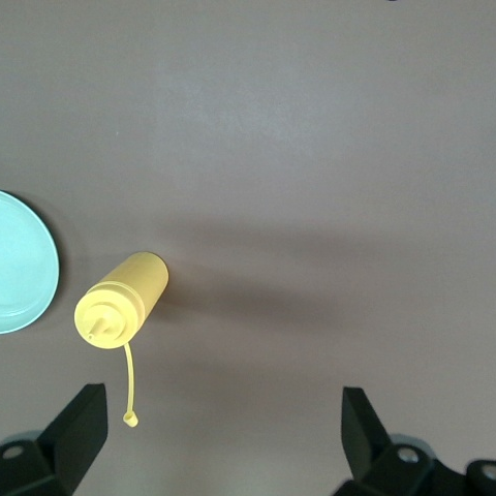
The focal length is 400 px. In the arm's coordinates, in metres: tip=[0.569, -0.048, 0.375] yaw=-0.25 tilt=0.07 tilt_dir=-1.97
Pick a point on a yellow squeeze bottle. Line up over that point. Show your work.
Yellow squeeze bottle: pixel (113, 310)
Spot straight below the gripper: (246, 243)
Error right in the image ≈ -0.124 m
Error up in the image ≈ -0.036 m
Image right, in the arm's axes = (cos(yaw), sin(yaw)) = (cos(-0.25), sin(-0.25)) = (0.969, -0.247)
Image up, in the arm's axes = (-sin(yaw), cos(yaw)) = (0.247, 0.969)
Move = error right × image right + error up × image up = -0.124 × (0.969, -0.247) + (-0.036) × (0.247, 0.969) = (-0.129, -0.004) m
New position = tip + move = (0.569, -0.048) + (-0.129, -0.004) = (0.440, -0.052) m
Length of the move = √((-0.129)² + (-0.004)²) = 0.129 m
Lined up to begin with (within 0.02 m)? 0.129 ≥ 0.02, so no
